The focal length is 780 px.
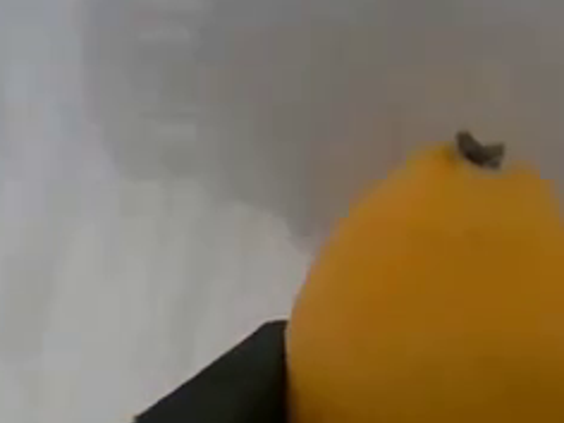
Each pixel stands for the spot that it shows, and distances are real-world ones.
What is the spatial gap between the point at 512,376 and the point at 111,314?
78 millimetres

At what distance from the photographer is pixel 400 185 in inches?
3.64

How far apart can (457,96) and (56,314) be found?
0.08 meters

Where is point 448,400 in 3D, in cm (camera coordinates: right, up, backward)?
(1.7, -1.9, -7.7)

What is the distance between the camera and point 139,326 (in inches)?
5.34

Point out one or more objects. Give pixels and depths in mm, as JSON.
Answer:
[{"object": "lemon-shaped toy fruit", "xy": [476, 405], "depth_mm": 76}]

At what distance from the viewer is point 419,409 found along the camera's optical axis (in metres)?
0.08

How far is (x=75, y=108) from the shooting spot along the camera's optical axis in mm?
122

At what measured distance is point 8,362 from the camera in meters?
0.14

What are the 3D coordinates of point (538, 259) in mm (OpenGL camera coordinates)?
(28, -5, -83)

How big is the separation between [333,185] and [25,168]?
0.05 m

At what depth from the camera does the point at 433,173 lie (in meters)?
0.09

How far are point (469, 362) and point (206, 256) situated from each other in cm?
6.1

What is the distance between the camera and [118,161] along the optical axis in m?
0.12

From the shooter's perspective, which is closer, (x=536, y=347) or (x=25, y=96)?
(x=536, y=347)

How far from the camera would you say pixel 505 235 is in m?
0.08

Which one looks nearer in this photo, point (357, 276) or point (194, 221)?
point (357, 276)

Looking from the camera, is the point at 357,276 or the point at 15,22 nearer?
the point at 357,276
